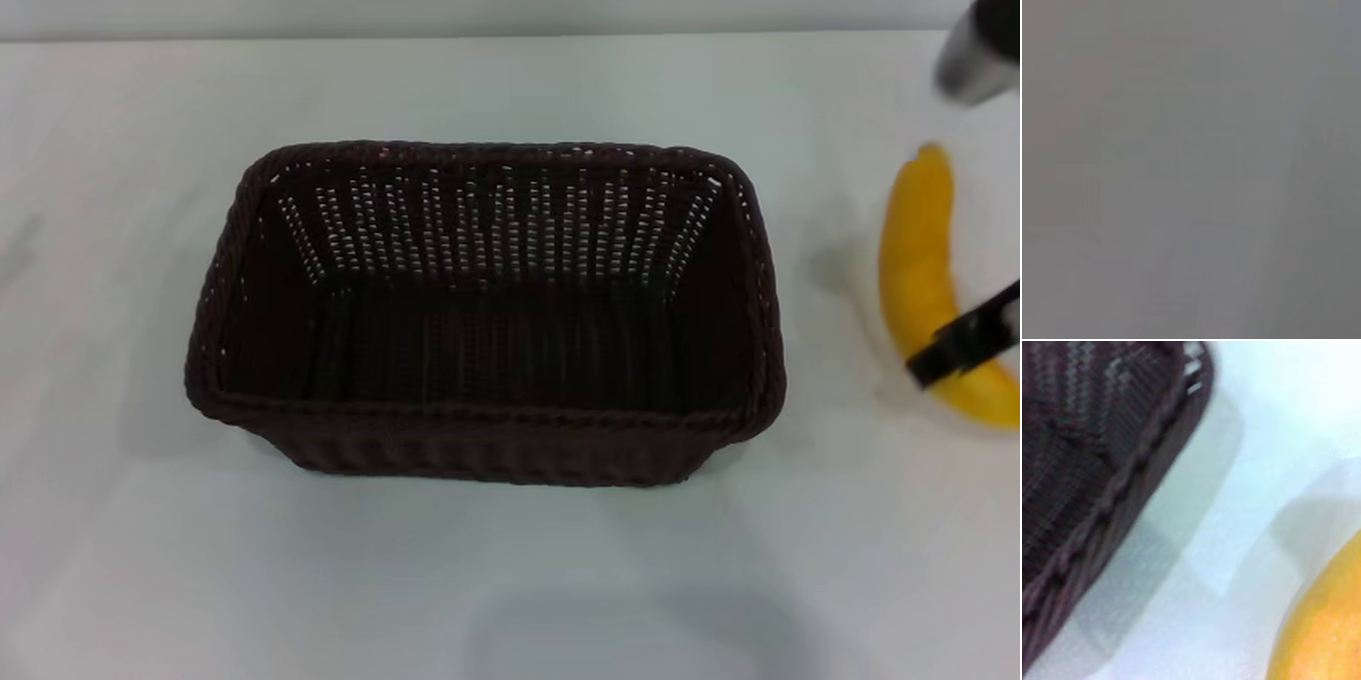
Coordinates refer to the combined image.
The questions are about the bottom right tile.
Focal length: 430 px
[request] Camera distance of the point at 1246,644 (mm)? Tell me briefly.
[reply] Looks like 238 millimetres.
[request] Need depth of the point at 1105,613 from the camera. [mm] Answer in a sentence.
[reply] The point at 1105,613 sits about 242 millimetres away.
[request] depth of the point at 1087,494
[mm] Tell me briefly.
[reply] Estimated at 243 millimetres.
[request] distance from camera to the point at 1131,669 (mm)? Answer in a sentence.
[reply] I'd say 234 millimetres.
